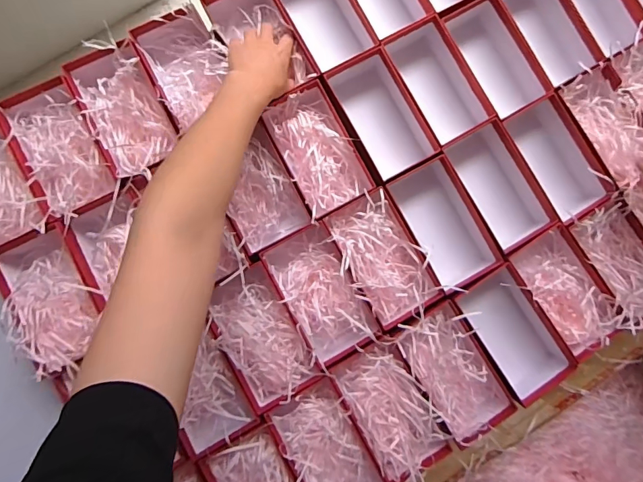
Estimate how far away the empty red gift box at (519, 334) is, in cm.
53.8
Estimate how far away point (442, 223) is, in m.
0.508
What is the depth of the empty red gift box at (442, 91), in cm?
56.8
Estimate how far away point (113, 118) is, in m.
0.482
